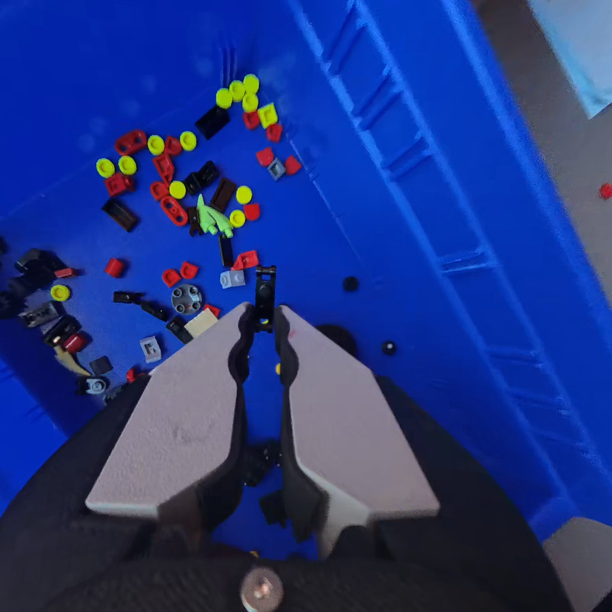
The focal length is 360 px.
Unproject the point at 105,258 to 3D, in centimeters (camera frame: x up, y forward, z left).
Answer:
(2.2, 17.1, 10.2)

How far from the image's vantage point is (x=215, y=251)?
0.19m

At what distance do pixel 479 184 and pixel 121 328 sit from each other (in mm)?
164

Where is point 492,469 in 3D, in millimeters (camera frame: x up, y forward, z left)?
(-101, 221, -110)

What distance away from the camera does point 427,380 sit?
220 millimetres

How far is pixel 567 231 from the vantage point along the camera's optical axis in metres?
0.12

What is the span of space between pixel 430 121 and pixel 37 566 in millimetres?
155

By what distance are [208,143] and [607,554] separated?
374mm

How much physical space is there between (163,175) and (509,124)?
143mm

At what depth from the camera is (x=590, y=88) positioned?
252 millimetres

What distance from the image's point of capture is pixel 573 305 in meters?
0.13

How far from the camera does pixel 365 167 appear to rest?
16.6 cm

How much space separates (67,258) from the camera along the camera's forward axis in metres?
0.17

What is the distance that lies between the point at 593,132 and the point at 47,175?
0.31 metres

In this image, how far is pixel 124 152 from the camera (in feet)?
0.56

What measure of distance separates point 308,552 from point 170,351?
142 mm

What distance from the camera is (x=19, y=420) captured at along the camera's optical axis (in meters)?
0.14

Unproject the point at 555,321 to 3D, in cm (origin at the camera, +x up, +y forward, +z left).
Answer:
(-0.7, 13.8, -8.6)
